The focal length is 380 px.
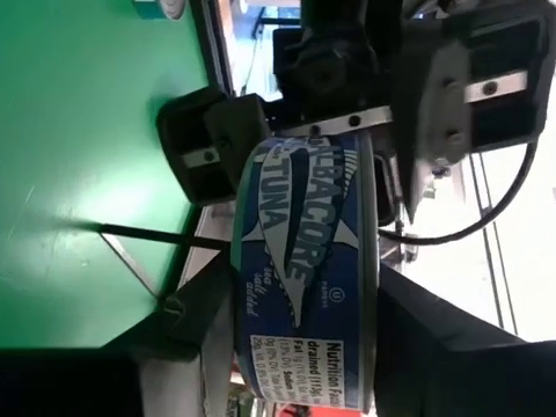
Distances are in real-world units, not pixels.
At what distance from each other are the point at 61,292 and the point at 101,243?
0.217ft

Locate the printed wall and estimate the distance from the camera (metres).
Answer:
(341, 346), 0.084 metres

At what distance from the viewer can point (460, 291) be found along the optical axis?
2.988m

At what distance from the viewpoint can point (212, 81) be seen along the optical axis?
64.1 cm

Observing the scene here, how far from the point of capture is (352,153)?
0.093 metres

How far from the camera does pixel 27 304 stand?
11.25 inches

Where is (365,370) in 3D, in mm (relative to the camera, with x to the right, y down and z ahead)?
(20, 36, 86)

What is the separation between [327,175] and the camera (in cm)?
9.1

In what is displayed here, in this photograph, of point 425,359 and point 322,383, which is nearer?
point 425,359

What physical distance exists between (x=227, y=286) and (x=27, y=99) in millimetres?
266

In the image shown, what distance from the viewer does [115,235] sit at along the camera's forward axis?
1.317ft

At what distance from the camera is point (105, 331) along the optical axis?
1.332ft

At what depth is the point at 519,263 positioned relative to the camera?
276.5 cm

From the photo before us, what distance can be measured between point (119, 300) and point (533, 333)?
287.2 cm

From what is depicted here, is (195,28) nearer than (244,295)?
No

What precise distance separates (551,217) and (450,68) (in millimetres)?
3233

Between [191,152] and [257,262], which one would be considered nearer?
[257,262]

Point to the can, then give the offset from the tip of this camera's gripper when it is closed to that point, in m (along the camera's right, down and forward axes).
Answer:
(307, 255), offset (0.000, -0.007, -0.024)

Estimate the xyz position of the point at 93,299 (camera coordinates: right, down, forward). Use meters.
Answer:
(-0.187, 0.092, 0.374)
